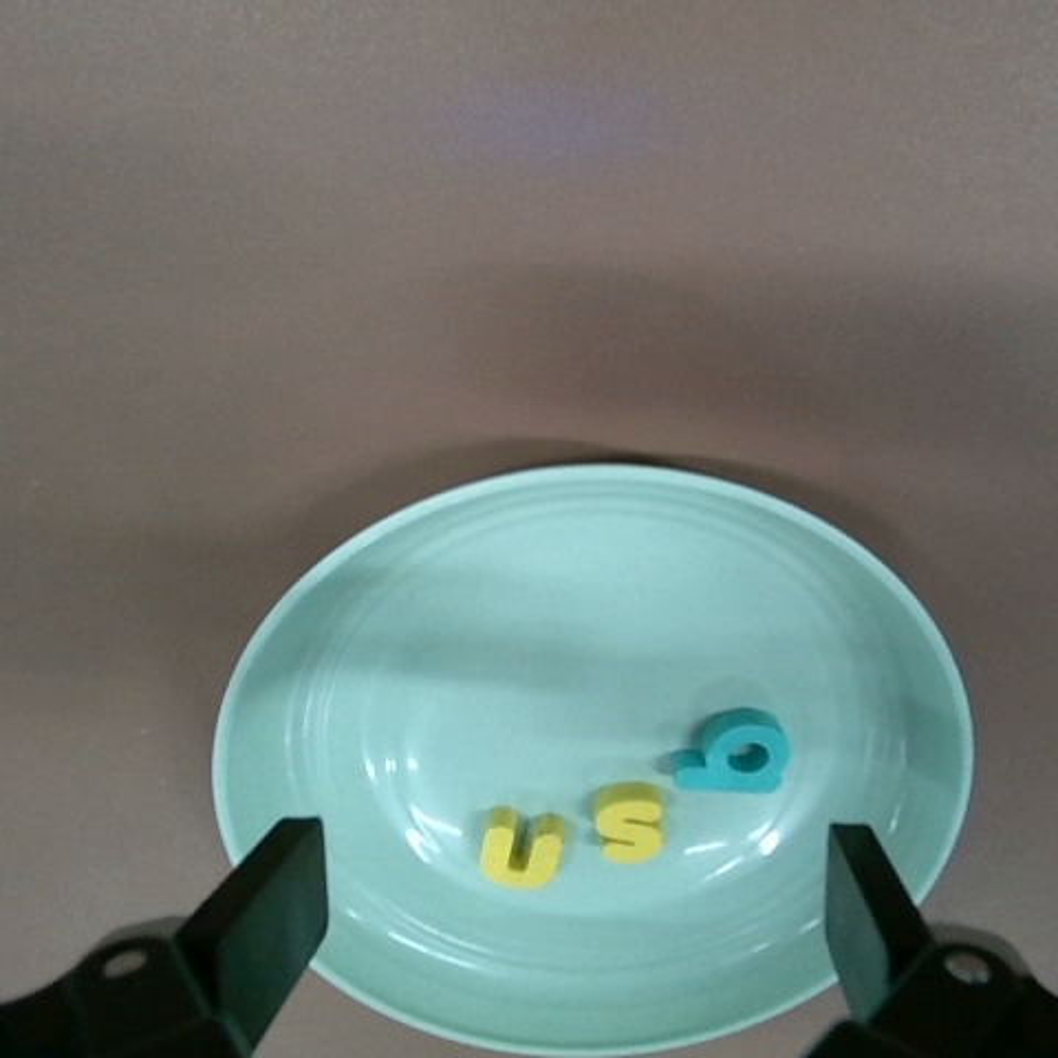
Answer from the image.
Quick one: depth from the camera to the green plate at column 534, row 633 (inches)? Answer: roughly 8.9 inches
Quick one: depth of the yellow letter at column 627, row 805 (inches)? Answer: roughly 9.6 inches
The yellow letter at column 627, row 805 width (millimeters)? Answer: roughly 19 millimeters
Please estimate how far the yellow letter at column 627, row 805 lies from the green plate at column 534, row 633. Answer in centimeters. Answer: roughly 5.9 centimeters
